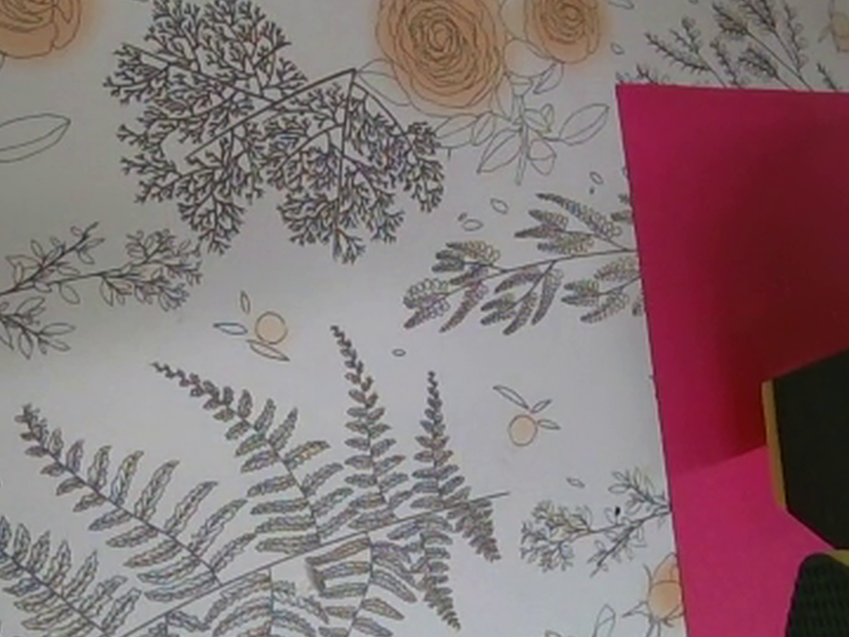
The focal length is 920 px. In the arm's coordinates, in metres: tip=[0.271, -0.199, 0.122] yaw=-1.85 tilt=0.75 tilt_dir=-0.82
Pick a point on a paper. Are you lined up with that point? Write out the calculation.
Paper: at (814, 225)
Where the gripper would land if lowered vertically: (109, 511)
Gap right in the image ≈ 0.222 m
Gap up in the image ≈ 0.078 m
Image right, in the arm's axes = (cos(yaw), sin(yaw)) = (cos(-1.85), sin(-1.85)) = (-0.276, -0.961)
Image up, in the arm's axes = (-sin(yaw), cos(yaw)) = (0.961, -0.276)
Move = gap right × image right + gap up × image up = 0.222 × (-0.276, -0.961) + 0.078 × (0.961, -0.276) = (0.014, -0.235) m
Target = tip + move = (0.271, -0.199) + (0.014, -0.235) = (0.285, -0.434) m
Length of the move = √(0.014² + (-0.235)²) = 0.235 m
Lined up (within 0.02 m)? 0.235 ≥ 0.02, so no
